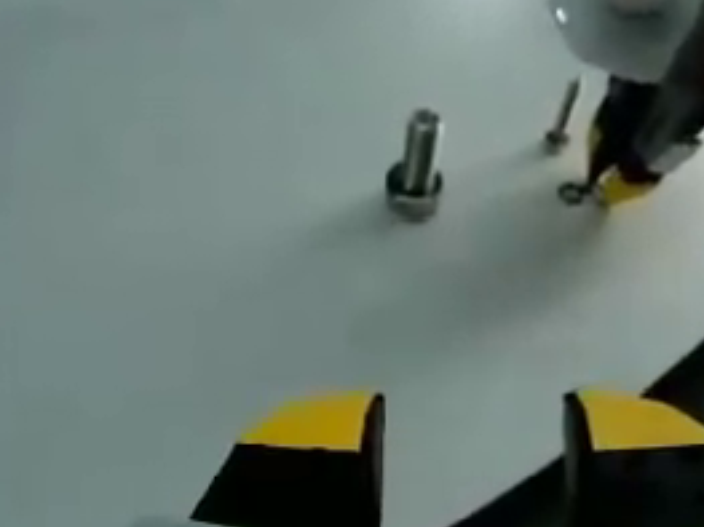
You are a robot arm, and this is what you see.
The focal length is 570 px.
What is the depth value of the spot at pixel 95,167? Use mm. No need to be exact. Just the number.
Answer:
363
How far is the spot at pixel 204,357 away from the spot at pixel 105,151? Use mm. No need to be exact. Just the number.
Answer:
176
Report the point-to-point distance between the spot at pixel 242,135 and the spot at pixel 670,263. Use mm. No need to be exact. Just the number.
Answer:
306
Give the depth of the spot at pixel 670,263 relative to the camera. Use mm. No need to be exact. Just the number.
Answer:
332
